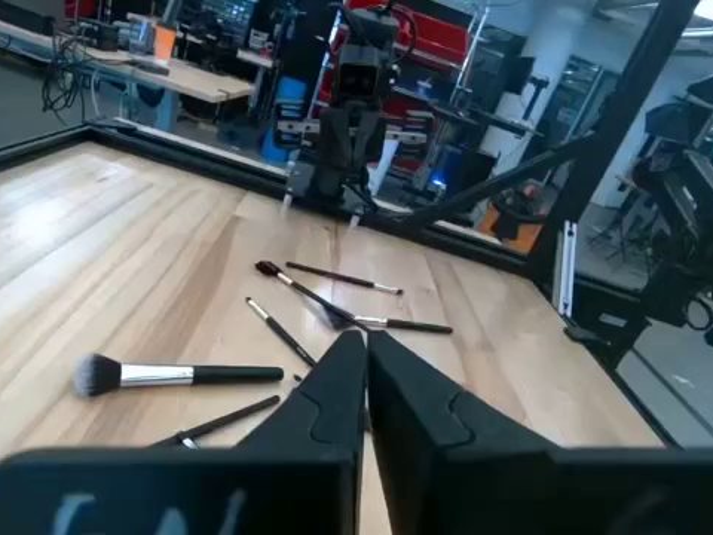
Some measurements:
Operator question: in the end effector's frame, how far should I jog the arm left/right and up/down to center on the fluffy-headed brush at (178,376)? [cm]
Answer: 10.9 cm to the left; 12.2 cm down
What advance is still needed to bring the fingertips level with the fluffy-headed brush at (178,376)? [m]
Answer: 0.185 m
